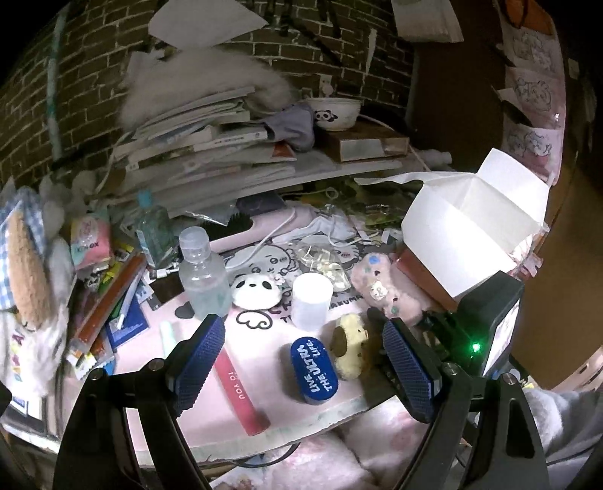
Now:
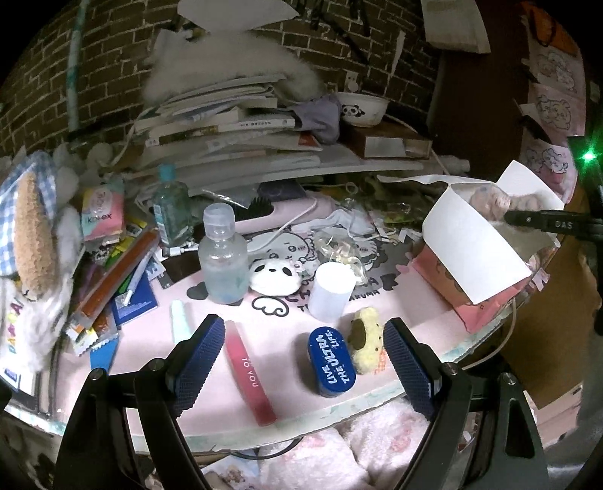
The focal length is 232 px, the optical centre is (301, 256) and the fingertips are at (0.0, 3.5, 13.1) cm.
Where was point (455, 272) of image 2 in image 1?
[436, 269]
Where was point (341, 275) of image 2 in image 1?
[317, 285]
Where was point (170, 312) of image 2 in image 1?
[160, 332]
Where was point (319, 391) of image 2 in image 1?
[304, 399]
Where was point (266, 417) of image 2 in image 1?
[255, 426]
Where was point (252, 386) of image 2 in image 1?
[239, 399]
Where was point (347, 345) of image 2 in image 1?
[329, 353]
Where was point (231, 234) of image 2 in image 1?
[207, 255]
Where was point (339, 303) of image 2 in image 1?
[319, 312]
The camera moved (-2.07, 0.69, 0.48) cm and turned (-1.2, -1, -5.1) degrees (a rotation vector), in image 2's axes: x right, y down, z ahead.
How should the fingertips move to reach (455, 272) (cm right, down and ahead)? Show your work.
Match in image 1: (436, 269)
Lens distortion: too large to triangulate
Estimated depth ≈ 20.2 cm
Right of the camera ≈ 16.0 cm
Down from the camera ≈ 1.6 cm
From the fingertips = (right, down, depth) − fingertips = (16.0, 1.6, 20.2) − (0.0, 3.5, 13.1) = (16.0, -1.9, 7.1) cm
Between the fingers? no
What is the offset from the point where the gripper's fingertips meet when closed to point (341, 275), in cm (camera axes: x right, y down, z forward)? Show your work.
Match in image 1: (317, 285)
Lens distortion: small
With the camera's turn undone = (317, 285) rotated by (1.2, 1, 5.1) degrees = (319, 282)
Disparity in x = 319 − 341 = -22 px
Pixels from centre = 319 − 301 = 18 px
Depth = (focal length × move right − pixels from centre × move ahead) ÷ disparity = (232 × (-2.07) − 18 × 0.48) ÷ (-22) = (-480.24 − 8.64) ÷ (-22) = -488.88 ÷ (-22) = 22.2 cm
Right of the camera = (x − centre x) × depth ÷ focal length = (341 − 301) × 22.2 ÷ 232 = 3.8 cm
Down from the camera = (y − centre y) × depth ÷ focal length = (275 − 256) × 22.2 ÷ 232 = 1.8 cm
From the fingertips = (right, down, depth) − fingertips = (3.8, 1.8, 22.2) − (0.0, 3.5, 13.1) = (3.8, -1.7, 9.1) cm
Between the fingers? no
